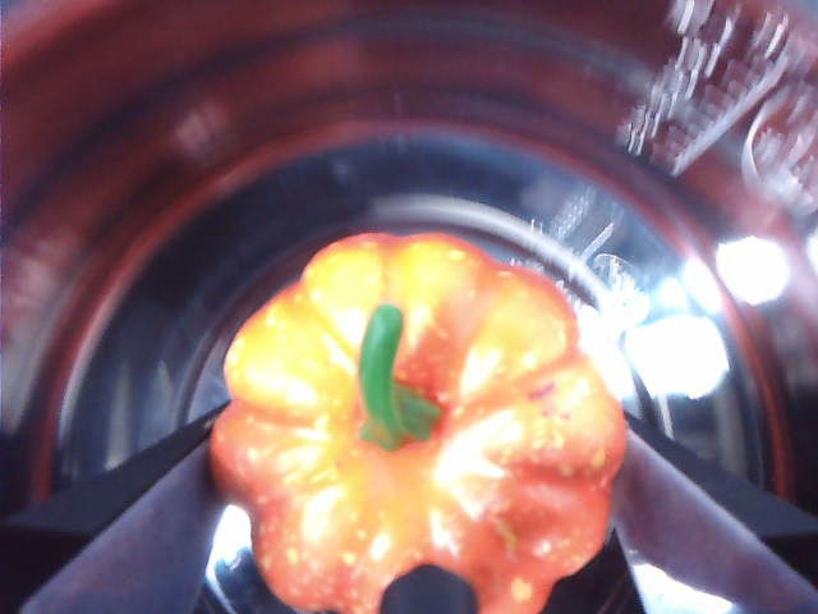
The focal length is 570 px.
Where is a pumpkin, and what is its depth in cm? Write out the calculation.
Pixel: (416, 480)
Edge pixels: (216, 423), (624, 423)
Span in the image = 624 - 216 = 408 px
True span ≈ 7.4 cm
Distance = focal length · true span / span in the image = 570 · 7.4 / 408 = 10.3 cm
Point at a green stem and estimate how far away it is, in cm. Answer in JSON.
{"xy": [385, 385], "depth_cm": 8.8}
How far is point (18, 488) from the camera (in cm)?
13.6
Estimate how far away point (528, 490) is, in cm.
9.4
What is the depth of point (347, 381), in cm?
9.8
